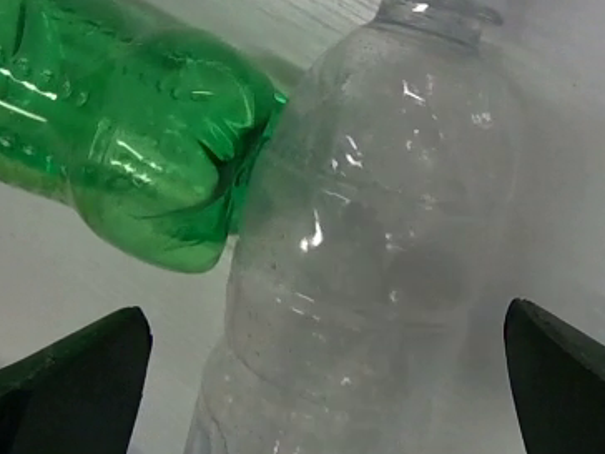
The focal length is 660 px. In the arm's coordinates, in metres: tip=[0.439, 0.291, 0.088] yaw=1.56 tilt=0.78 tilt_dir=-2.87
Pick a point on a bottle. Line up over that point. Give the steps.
Bottle: at (384, 172)
Going straight down, the gripper lands at: (348, 297)
Gap right in the image ≈ 0.011 m
Gap up in the image ≈ 0.032 m
Image right, in the arm's axes = (cos(yaw), sin(yaw)) = (cos(1.56), sin(1.56)) = (0.011, 1.000)
Image up, in the arm's axes = (-sin(yaw), cos(yaw)) = (-1.000, 0.011)
Move = gap right × image right + gap up × image up = 0.011 × (0.011, 1.000) + 0.032 × (-1.000, 0.011) = (-0.032, 0.011) m
Goal = tip + move = (0.439, 0.291) + (-0.032, 0.011) = (0.407, 0.302) m
Distance to move = √((-0.032)² + 0.011²) = 0.034 m
Already lined up (within 0.02 m)? 0.034 ≥ 0.02, so no
